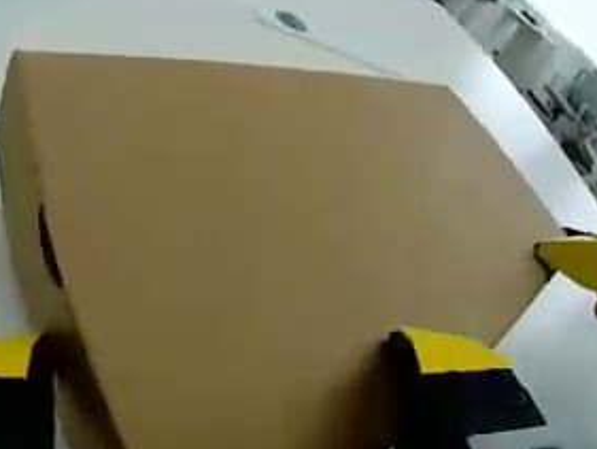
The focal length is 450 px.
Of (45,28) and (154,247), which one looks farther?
(45,28)

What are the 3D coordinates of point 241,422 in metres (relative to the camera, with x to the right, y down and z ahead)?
(-0.011, 0.045, 0.093)

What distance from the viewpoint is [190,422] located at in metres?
0.088

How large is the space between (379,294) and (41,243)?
0.099 metres

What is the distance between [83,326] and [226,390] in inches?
1.35

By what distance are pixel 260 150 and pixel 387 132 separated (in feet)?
0.252

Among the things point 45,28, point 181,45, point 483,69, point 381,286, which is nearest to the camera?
point 381,286

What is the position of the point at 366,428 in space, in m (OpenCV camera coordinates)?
(0.019, 0.054, 0.110)

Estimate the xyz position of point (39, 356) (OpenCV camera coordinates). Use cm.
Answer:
(-6.1, 3.5, 9.4)

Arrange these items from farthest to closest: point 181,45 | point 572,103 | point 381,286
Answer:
point 572,103 → point 181,45 → point 381,286

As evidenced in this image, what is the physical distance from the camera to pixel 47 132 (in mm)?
107

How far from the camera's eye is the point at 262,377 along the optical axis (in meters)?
0.102

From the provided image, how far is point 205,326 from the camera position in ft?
0.337

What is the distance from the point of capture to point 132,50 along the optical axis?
0.302 meters

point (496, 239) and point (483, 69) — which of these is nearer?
point (496, 239)

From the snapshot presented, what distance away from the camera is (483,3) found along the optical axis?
3270 mm

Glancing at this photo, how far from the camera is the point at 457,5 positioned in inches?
129.29

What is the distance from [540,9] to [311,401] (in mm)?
6081

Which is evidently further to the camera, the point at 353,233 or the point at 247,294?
the point at 353,233

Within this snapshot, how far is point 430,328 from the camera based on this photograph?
0.142m

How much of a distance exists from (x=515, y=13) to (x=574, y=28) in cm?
120.2

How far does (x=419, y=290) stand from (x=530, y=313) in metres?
0.287

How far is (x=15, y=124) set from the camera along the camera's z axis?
0.111m
